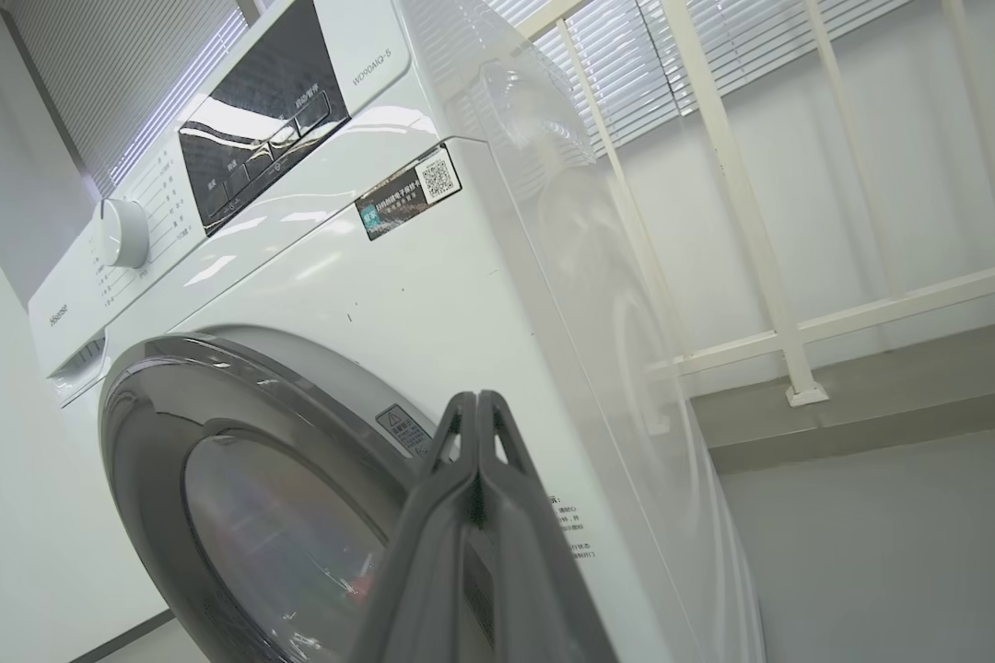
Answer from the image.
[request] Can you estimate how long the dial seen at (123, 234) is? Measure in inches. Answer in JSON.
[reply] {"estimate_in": 2.1}
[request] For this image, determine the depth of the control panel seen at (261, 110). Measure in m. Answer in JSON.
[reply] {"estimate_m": 0.283}
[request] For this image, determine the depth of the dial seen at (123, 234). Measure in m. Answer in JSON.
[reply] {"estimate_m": 0.342}
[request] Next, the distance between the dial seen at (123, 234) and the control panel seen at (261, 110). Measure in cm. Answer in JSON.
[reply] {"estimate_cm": 15.9}
